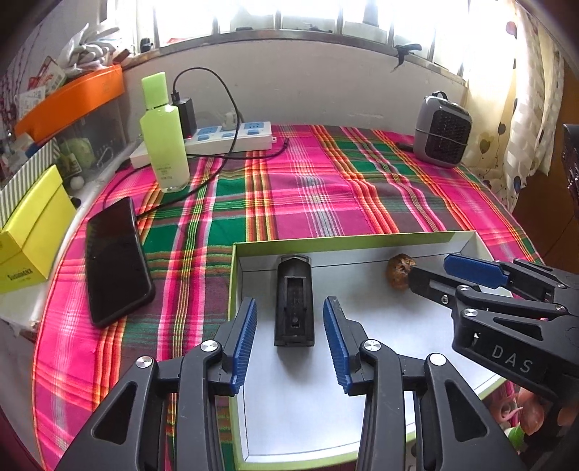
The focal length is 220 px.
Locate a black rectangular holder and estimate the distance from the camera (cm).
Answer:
[294,301], 14.6 cm

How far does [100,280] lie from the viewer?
6.14 inches

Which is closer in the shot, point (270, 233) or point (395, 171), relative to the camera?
point (270, 233)

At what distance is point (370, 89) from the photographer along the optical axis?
1.409 feet

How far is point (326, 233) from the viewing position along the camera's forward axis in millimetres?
214

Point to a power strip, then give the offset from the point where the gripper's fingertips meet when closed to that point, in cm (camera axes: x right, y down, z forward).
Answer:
(228,140), offset (-9.5, -19.9, 17.8)

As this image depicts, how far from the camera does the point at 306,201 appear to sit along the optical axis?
9.63 inches

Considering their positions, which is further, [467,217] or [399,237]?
[467,217]

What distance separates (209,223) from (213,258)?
0.05 m

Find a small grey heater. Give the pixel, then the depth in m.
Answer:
(443, 132), 0.292 m

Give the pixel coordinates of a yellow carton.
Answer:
[33, 232]

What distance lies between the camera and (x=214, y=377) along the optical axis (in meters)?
0.07

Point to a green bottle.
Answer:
[165,134]

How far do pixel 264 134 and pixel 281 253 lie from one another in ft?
0.77

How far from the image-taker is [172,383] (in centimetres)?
6.2

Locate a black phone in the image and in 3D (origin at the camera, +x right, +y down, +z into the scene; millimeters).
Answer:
[116,261], at (-171, 15, 171)

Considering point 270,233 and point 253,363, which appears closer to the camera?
point 253,363

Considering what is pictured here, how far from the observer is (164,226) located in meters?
0.22

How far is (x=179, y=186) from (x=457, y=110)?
0.47 meters

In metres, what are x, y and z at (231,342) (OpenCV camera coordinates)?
(-0.023, 0.038, 0.080)

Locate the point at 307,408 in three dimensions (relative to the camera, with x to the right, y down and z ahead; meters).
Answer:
(0.011, 0.104, 0.115)

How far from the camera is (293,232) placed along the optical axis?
0.703 ft

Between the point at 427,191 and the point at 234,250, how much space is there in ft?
0.93
